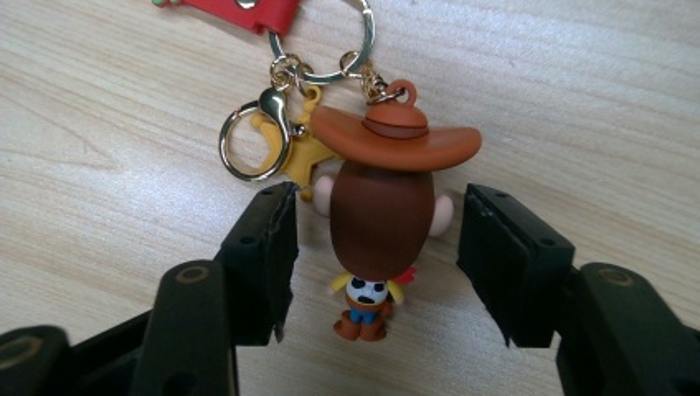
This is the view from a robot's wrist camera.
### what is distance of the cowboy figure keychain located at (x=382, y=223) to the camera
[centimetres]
7.7 cm

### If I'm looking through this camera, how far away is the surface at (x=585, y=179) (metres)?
0.105 m

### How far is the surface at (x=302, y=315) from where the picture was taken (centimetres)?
11.6 cm

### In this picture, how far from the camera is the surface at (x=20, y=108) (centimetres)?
11.2 cm

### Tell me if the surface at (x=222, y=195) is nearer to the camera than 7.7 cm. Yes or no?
no

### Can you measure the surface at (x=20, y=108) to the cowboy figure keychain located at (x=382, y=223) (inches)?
4.8 in

